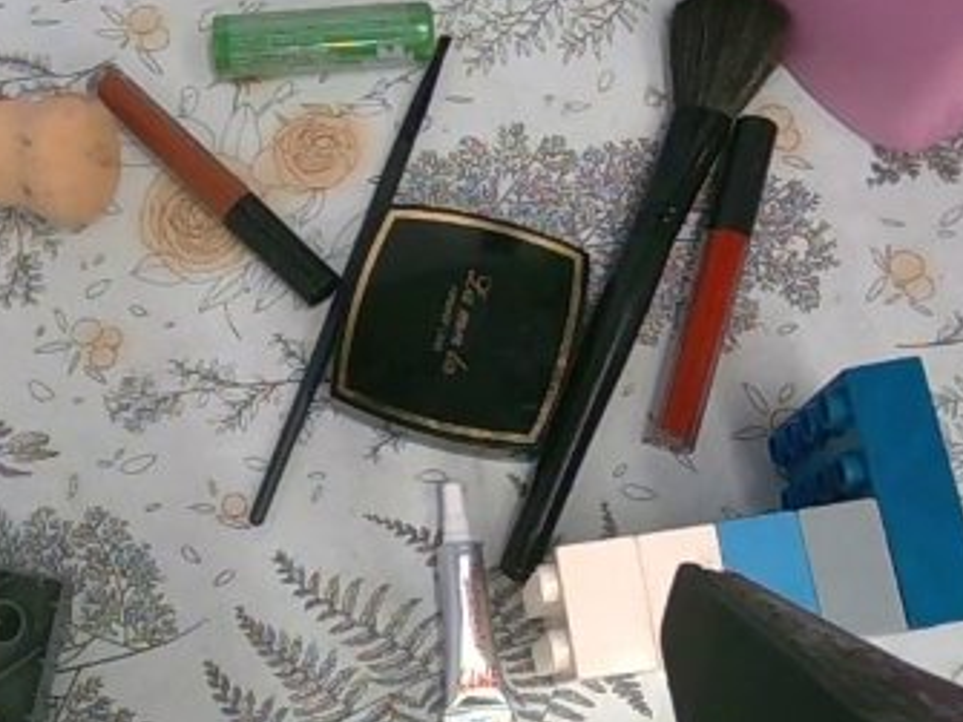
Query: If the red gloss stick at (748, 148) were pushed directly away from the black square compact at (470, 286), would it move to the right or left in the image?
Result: right
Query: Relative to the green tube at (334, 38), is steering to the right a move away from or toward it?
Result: away from
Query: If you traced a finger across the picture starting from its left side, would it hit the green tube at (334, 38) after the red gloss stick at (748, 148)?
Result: no
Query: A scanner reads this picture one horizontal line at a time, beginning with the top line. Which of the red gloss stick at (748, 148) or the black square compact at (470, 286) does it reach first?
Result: the red gloss stick
